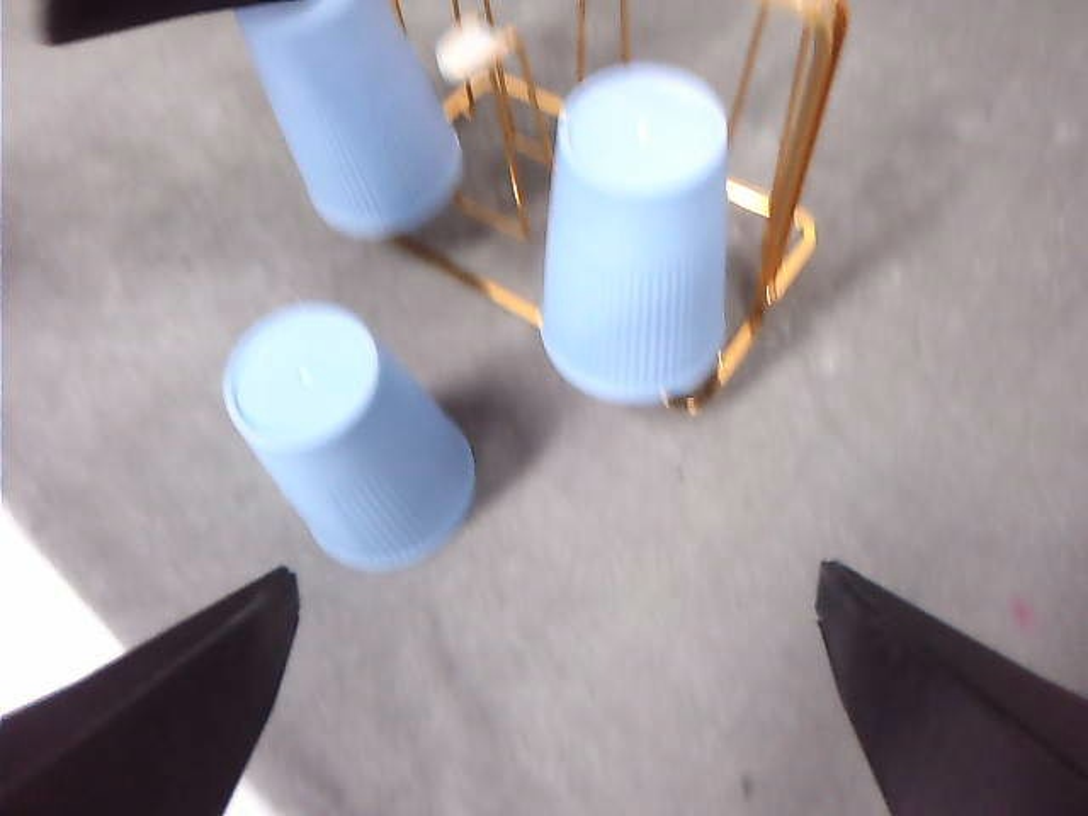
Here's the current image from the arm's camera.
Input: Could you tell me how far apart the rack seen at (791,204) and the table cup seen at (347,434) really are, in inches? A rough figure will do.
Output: 8 in
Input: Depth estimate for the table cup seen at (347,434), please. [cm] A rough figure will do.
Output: 27 cm
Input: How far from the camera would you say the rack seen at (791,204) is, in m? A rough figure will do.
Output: 0.31 m
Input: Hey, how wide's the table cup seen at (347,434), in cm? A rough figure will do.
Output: 7 cm
